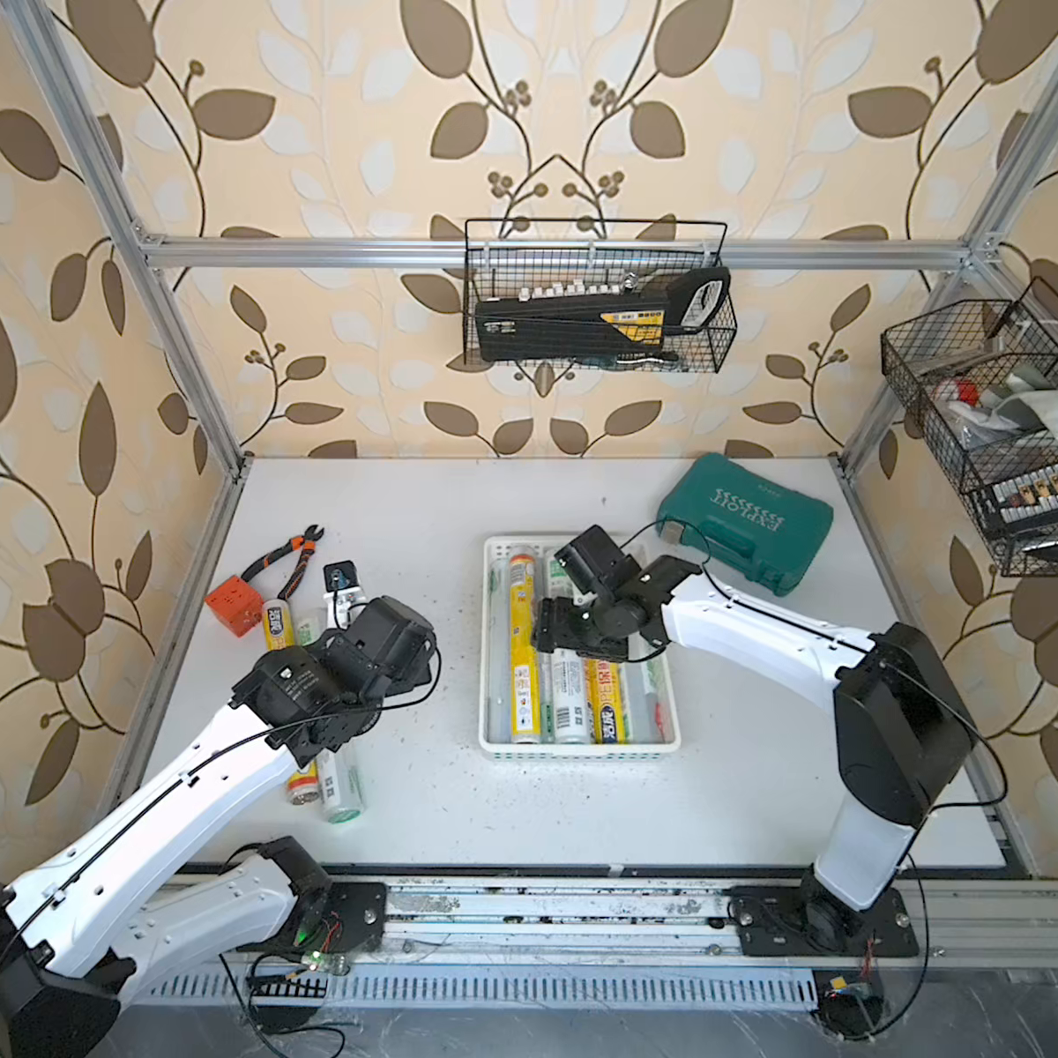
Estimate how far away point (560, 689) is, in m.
0.85
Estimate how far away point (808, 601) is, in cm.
104.0
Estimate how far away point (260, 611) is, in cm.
98.7
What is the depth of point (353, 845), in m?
0.82
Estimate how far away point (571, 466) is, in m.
1.25
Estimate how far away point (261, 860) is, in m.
0.65
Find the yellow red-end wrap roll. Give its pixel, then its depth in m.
(303, 786), 0.825 m
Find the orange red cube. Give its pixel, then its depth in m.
(234, 603), 0.969 m
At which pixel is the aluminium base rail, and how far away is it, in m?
(443, 914), 0.766 m
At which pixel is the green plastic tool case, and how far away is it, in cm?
(719, 503), 109.6 cm
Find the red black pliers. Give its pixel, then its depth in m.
(306, 543), 1.091 m
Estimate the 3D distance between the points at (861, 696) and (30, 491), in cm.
87.1
